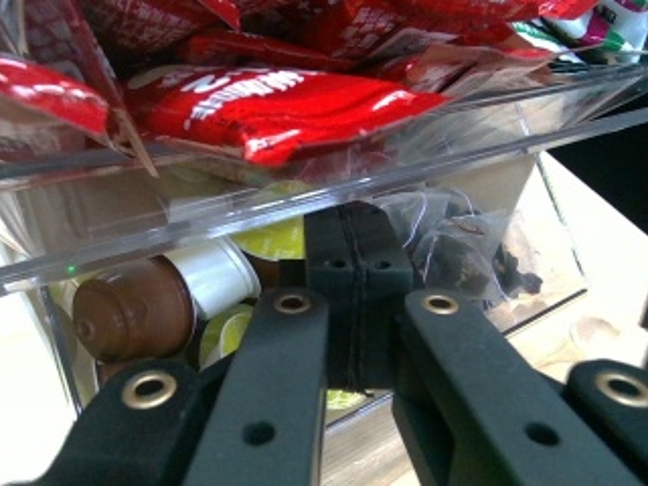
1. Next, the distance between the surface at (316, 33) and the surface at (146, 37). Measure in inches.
1.1 in.
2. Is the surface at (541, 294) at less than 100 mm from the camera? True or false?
False.
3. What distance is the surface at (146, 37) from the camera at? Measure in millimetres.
70 mm.
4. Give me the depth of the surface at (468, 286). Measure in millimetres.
248 mm.
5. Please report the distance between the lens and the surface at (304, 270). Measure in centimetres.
9.7 cm.
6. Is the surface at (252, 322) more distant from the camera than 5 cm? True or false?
True.
